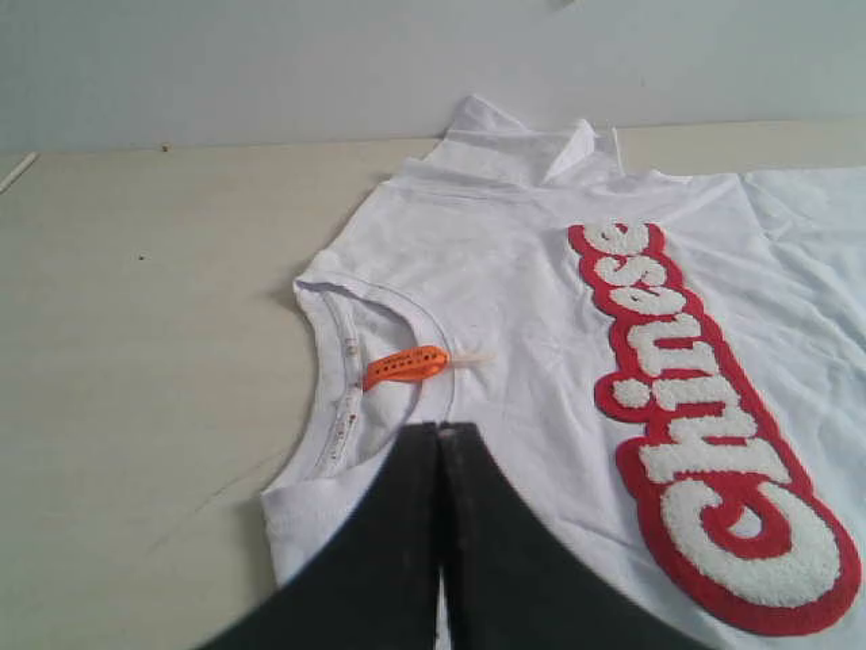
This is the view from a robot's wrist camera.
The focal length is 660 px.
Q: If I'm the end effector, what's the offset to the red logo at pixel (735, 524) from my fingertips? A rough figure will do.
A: Travel 13 cm to the right, 13 cm down and 14 cm forward.
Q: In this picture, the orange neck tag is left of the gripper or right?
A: From what I can see, left.
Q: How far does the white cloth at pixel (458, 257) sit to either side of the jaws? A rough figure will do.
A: I'd say 2 cm to the right.
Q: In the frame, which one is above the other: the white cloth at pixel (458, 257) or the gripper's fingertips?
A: In the frame, the white cloth at pixel (458, 257) is above the gripper's fingertips.
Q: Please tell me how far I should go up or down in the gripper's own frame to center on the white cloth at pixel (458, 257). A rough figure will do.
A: For the arm to point straight at the white cloth at pixel (458, 257), its up/down shift in the gripper frame is 7 cm down.
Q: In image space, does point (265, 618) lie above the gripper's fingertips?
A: No.
